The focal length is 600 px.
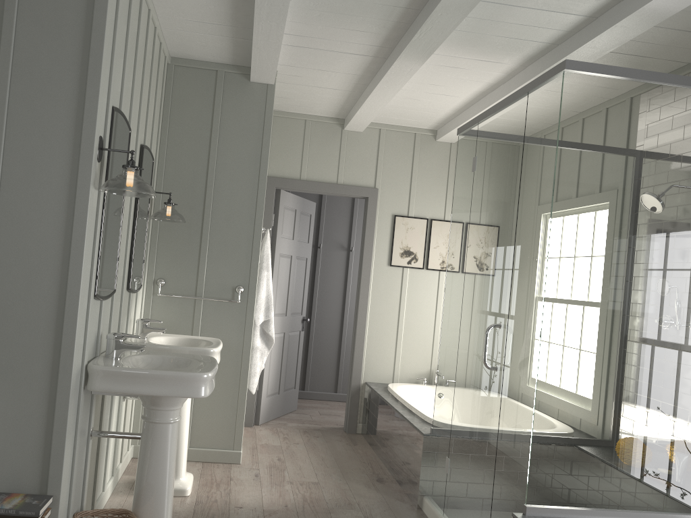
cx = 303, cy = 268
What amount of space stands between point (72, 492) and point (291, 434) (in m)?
2.74

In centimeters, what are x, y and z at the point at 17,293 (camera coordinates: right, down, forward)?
(-112, 10, 234)

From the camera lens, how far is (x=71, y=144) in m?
2.37

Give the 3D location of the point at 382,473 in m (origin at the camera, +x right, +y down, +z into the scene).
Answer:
(0.56, 1.47, 4.28)

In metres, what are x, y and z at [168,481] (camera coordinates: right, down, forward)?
(-0.63, 0.99, 2.76)

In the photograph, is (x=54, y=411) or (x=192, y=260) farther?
(x=192, y=260)

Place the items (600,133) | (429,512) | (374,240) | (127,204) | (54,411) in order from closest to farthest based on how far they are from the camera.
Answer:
(54,411)
(600,133)
(127,204)
(429,512)
(374,240)

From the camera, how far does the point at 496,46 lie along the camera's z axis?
345 centimetres

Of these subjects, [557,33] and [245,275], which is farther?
[245,275]

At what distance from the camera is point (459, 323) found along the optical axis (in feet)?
11.1

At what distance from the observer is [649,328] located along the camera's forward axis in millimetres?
2535

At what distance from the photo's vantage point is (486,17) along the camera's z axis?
309 centimetres

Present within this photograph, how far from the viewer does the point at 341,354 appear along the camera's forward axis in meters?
6.62

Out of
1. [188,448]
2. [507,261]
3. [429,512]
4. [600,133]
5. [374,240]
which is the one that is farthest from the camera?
[374,240]

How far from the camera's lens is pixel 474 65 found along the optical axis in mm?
3761

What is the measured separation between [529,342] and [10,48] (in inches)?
95.9

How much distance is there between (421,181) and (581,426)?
127 inches

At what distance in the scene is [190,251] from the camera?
4.16 m

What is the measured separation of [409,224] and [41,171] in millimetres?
3605

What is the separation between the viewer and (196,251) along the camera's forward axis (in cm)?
416

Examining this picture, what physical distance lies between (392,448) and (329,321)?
8.03 ft

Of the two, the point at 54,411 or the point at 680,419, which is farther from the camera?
the point at 680,419

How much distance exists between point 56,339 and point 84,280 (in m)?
0.26
